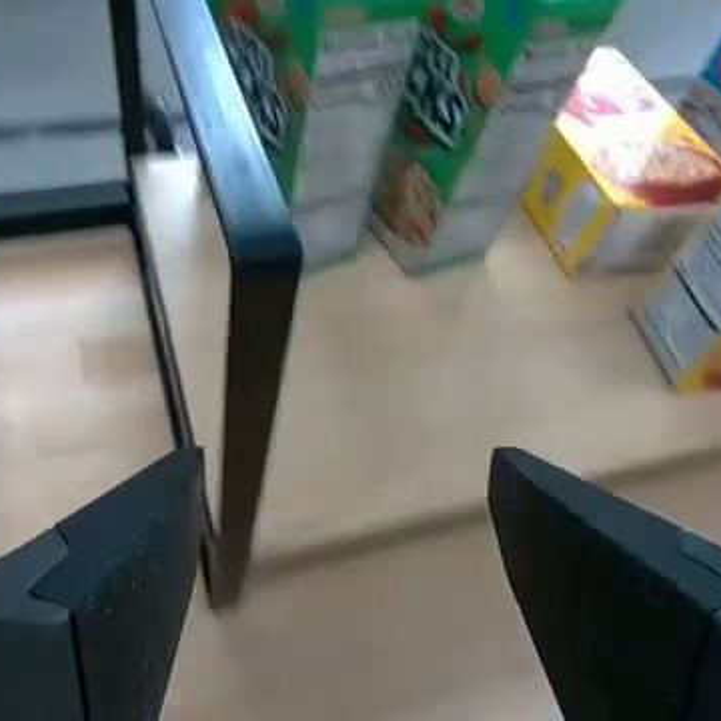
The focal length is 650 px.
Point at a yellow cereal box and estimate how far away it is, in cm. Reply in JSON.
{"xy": [627, 181], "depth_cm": 27.1}
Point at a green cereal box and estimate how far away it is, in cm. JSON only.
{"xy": [503, 49], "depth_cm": 20.2}
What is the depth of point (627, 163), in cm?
27.8
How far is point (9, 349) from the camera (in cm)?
28.7
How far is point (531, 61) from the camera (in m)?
0.20
